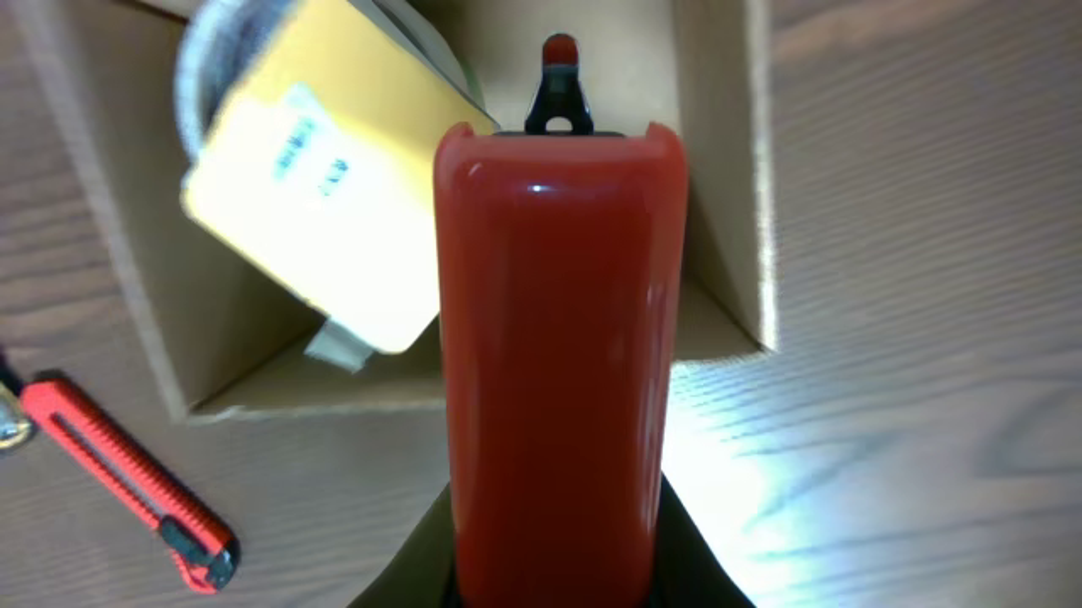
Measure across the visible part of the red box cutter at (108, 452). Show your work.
Actual size: about 14.6 cm
Edge pixels: (39, 379), (229, 579)
Size in the image = sqrt((229 - 39)^2 + (579 - 379)^2) = 276 px
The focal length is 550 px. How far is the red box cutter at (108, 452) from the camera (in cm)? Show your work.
Depth = focal length * actual size / size in the image = 550 * 14.6 / 276 = 29.1 cm
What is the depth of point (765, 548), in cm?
29.3
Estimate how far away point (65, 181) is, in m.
0.259
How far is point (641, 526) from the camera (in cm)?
6.5
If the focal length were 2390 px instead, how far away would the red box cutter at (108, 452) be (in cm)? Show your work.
Depth = focal length * actual size / size in the image = 2390 * 14.6 / 276 = 126.4 cm
